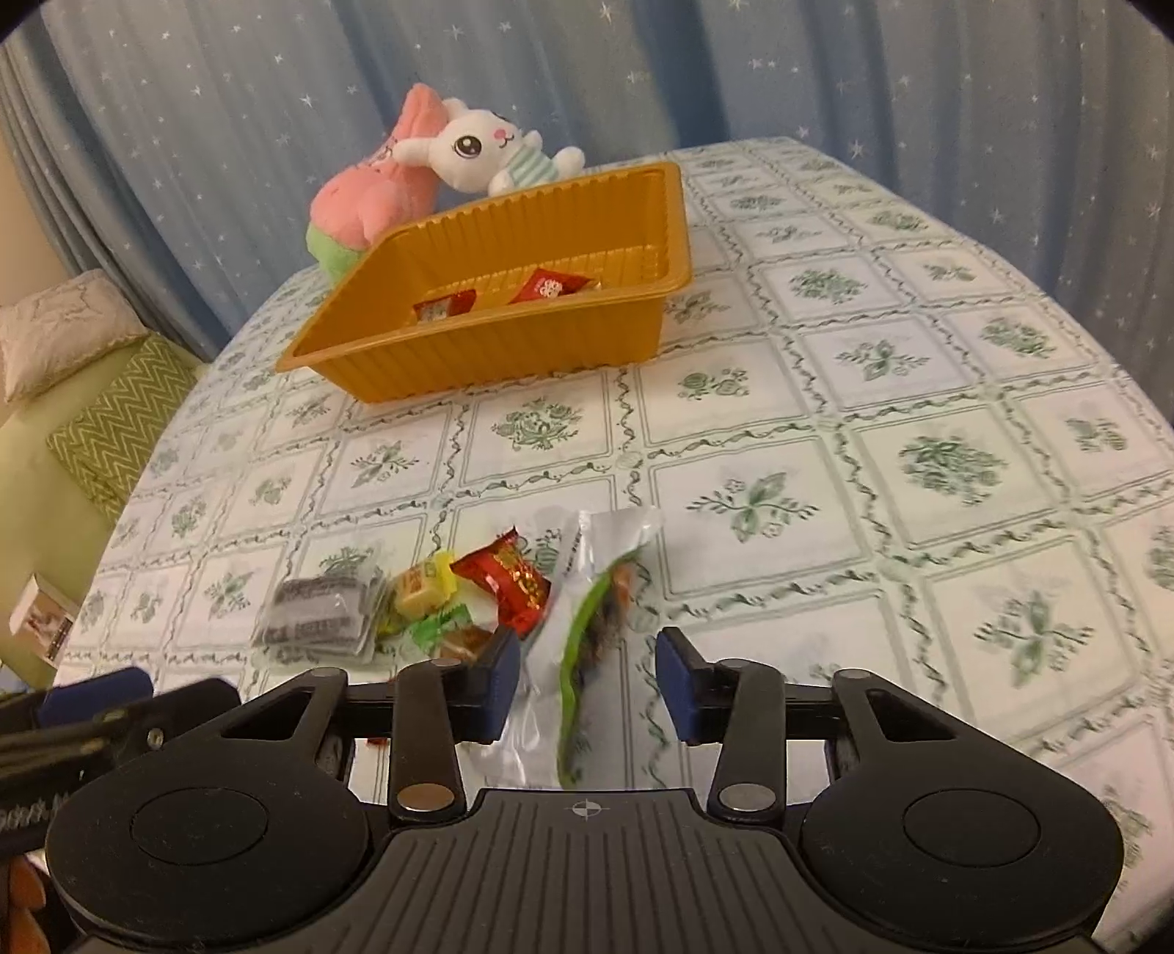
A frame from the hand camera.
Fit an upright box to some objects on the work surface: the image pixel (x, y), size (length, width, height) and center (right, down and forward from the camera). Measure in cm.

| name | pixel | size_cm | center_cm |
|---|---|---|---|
| clear plastic snack package | [331, 614] | [7.3, 4.1, 2.5] | [-12.1, 6.5, 22.7] |

